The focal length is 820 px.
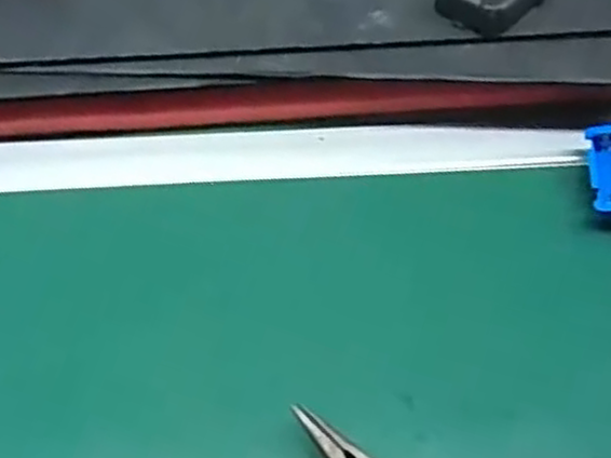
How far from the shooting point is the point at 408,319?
428 millimetres

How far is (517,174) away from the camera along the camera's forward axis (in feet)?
1.561

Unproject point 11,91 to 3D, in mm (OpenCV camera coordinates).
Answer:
(-172, -81, 478)

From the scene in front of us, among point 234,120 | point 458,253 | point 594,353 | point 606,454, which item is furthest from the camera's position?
point 234,120

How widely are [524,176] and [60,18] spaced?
0.294 meters

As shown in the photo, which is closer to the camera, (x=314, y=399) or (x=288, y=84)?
(x=314, y=399)

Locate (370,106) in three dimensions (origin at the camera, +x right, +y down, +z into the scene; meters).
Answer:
(0.040, -0.075, 0.497)

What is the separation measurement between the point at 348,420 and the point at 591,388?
11.8 cm

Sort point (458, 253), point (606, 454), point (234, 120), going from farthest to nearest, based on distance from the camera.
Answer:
point (234, 120), point (458, 253), point (606, 454)

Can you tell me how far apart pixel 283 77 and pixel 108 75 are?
10.3cm

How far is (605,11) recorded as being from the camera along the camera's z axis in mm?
500

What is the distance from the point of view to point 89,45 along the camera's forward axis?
481 millimetres

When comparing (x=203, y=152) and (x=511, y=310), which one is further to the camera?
(x=203, y=152)

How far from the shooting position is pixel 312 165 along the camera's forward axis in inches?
19.05

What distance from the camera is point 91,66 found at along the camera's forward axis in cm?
47.6

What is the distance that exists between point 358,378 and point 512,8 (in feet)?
0.795

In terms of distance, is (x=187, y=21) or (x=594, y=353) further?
(x=187, y=21)

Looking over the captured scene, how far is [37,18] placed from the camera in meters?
0.496

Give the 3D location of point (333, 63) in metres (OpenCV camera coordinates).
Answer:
(0.016, -0.098, 0.481)

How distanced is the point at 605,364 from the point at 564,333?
0.97 inches

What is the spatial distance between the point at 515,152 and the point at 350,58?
112mm

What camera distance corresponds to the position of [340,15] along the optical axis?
0.499 m

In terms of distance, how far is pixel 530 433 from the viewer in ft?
1.249
